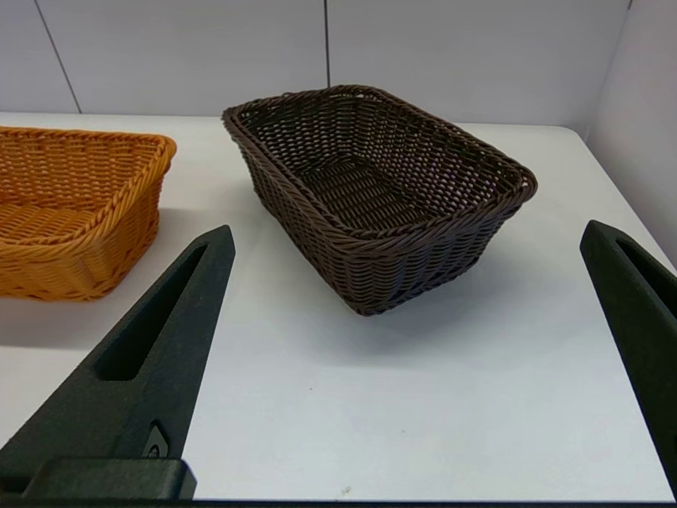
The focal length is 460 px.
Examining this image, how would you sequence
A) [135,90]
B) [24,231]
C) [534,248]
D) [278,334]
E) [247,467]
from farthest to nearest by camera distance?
[135,90] > [24,231] > [534,248] > [278,334] > [247,467]

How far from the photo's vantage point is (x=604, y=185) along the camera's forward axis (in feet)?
1.663

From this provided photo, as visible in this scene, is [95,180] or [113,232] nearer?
[113,232]

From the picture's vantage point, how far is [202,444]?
0.950 feet

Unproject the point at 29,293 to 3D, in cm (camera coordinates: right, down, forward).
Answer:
(-25.8, 3.4, 39.6)

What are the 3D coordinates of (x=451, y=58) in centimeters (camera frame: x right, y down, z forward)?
(15.6, -26.8, 61.5)

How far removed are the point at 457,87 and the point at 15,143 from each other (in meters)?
0.538

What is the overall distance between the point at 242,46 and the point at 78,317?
434 mm

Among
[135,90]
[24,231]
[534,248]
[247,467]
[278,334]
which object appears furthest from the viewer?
[135,90]

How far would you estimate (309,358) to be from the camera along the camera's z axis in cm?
33.8

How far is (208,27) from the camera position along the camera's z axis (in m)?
0.631

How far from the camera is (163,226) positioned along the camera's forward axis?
1.598 feet

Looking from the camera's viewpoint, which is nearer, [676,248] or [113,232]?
[113,232]

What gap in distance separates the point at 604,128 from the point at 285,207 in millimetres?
480

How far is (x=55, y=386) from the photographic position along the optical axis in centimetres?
33.3

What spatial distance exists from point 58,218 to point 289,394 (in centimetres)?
34.4

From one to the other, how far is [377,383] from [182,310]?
246 mm

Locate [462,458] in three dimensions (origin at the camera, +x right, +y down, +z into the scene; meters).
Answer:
(0.076, 0.124, 0.270)

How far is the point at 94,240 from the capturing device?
0.350 m

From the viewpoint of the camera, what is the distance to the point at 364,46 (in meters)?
0.621

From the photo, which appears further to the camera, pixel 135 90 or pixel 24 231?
pixel 135 90

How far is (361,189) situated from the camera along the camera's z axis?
0.511 m

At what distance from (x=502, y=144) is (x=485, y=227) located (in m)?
0.314
